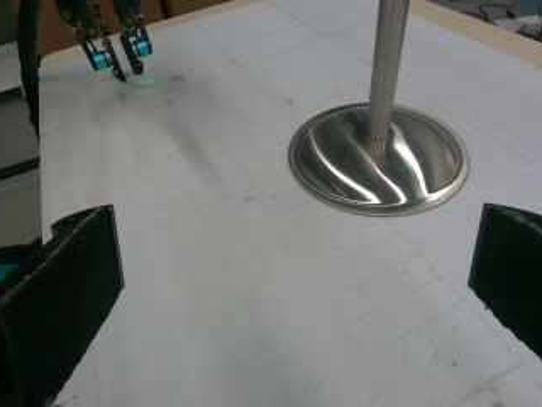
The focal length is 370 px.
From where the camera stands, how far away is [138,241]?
0.907 feet

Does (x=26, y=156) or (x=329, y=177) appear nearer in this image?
(x=329, y=177)

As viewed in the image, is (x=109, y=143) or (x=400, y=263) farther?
(x=109, y=143)

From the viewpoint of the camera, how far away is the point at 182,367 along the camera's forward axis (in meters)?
0.21

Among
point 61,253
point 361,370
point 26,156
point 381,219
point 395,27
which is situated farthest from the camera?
point 26,156

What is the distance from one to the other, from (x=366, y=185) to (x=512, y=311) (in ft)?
0.69

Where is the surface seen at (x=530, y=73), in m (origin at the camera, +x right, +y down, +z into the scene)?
(0.265, -0.132, 0.383)

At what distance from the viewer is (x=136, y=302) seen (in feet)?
0.79

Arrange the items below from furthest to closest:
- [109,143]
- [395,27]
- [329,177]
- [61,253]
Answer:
[109,143] → [329,177] → [395,27] → [61,253]

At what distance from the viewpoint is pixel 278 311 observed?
0.23m

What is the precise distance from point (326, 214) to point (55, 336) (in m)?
0.23

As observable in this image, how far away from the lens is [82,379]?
0.21 m

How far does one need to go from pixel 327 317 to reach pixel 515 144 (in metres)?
0.23

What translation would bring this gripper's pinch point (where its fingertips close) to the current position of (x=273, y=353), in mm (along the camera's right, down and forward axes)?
(-3, 79, 97)

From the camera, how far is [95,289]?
7.7 cm

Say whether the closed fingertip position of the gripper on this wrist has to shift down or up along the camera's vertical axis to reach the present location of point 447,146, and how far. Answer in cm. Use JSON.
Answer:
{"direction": "up", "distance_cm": 5.3}

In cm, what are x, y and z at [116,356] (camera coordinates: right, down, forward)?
(-9.3, 9.2, 21.6)

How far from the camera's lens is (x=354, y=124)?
0.34 meters

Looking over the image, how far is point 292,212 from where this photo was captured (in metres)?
0.28

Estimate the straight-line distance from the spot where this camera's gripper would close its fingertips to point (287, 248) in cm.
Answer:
15.0

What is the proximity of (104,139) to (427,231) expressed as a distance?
0.32 meters

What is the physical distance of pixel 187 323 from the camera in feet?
0.75

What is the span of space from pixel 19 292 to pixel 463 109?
1.260ft

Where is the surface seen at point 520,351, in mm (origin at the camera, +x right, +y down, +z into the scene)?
(132, 79, 200)

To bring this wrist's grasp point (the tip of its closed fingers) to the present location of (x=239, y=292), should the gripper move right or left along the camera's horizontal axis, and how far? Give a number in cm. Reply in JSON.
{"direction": "left", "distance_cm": 2.5}

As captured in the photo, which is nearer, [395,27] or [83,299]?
[83,299]

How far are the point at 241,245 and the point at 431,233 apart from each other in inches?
5.21
